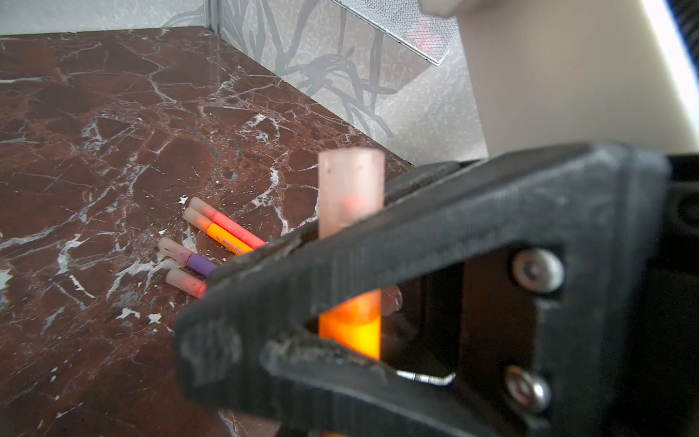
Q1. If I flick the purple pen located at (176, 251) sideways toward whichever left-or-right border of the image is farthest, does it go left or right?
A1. Right.

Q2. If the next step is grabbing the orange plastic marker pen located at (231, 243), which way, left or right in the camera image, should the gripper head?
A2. Left.

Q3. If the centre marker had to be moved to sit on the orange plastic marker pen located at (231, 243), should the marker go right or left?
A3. Left.

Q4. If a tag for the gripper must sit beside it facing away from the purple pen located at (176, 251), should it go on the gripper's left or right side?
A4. Right.

